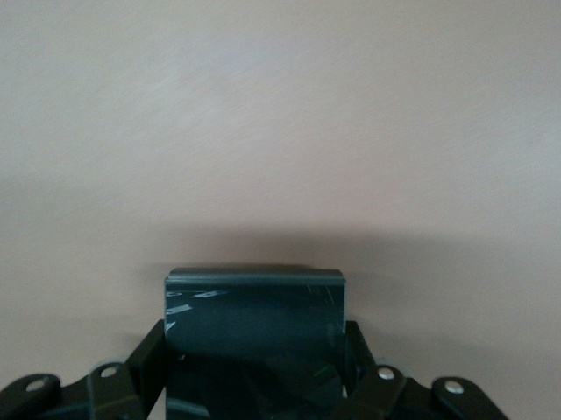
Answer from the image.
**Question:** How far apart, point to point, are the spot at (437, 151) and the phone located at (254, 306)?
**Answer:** 11.1 cm.

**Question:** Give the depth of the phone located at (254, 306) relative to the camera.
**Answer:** 13.7 cm.

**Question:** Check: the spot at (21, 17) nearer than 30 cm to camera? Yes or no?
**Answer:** Yes.

